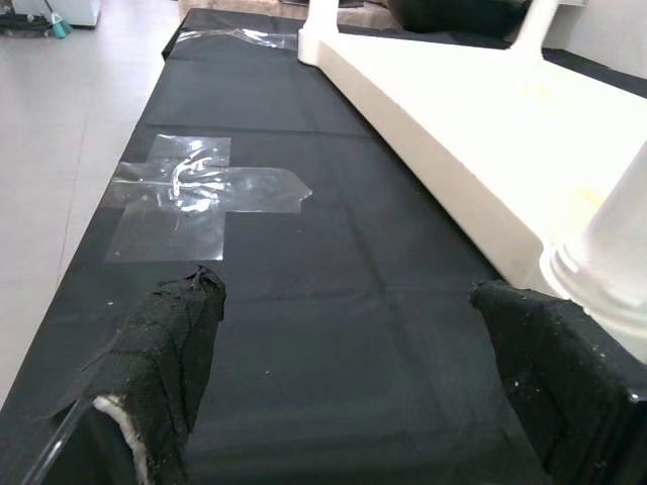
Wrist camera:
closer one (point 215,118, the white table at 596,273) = white table at 596,273
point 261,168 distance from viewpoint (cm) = 28.1
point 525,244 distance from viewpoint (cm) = 20.7
